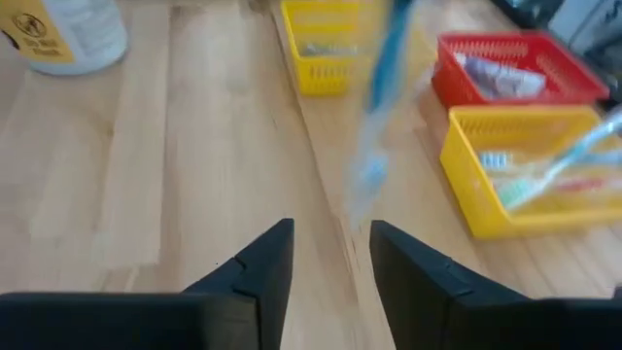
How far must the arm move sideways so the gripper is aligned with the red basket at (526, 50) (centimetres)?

Right 26.0 centimetres.

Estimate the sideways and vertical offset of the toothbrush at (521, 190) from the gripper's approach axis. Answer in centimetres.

Right 16.4 centimetres, down 4.5 centimetres.

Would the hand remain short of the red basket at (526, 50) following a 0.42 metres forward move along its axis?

No.

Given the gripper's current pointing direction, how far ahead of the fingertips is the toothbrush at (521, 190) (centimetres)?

14.1 centimetres.

